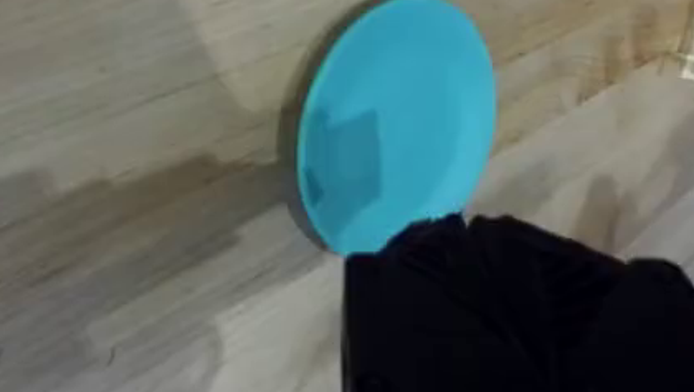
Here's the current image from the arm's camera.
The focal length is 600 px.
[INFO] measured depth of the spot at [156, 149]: 19.3 cm
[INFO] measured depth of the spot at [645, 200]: 45.4 cm
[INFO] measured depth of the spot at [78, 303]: 19.0 cm
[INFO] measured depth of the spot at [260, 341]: 24.5 cm
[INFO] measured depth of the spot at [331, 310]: 26.7 cm
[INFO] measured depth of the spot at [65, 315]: 18.9 cm
